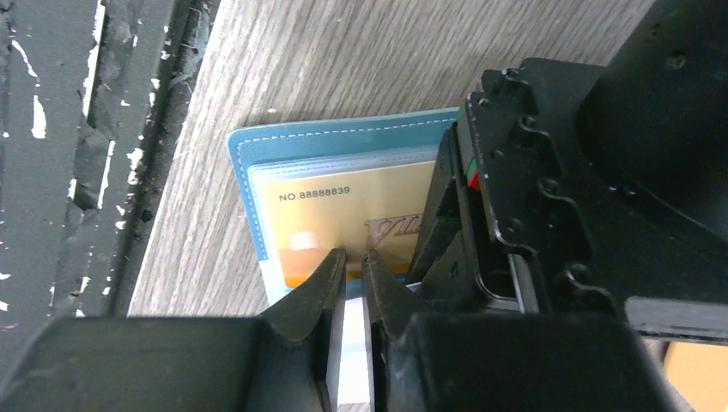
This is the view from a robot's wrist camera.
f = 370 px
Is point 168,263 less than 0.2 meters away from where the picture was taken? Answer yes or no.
yes

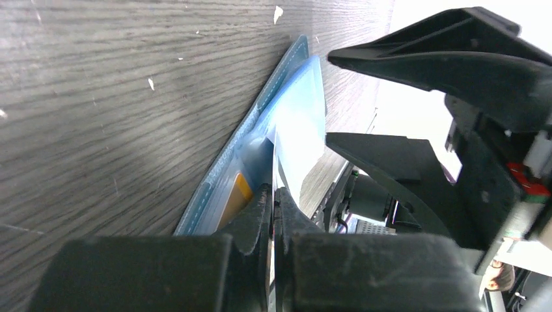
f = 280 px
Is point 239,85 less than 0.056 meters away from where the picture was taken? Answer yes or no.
no

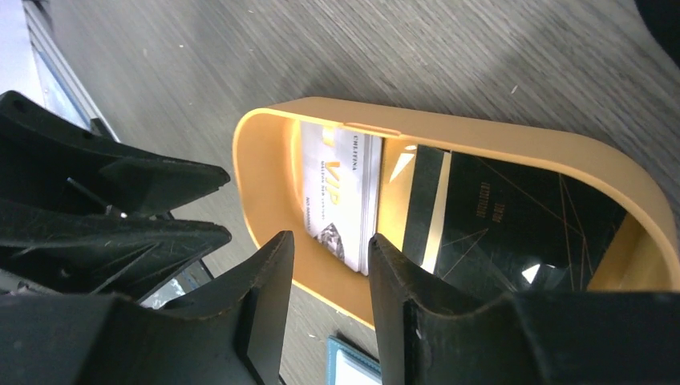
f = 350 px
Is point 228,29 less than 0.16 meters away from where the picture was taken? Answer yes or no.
no

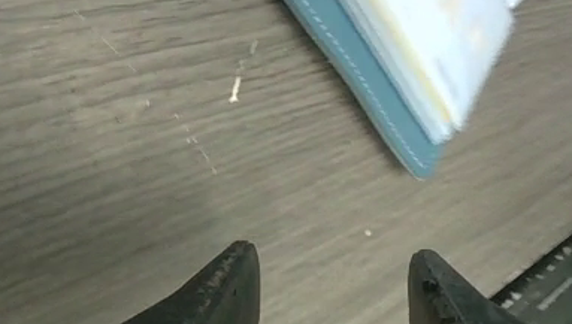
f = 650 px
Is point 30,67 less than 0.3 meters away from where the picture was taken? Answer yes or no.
yes

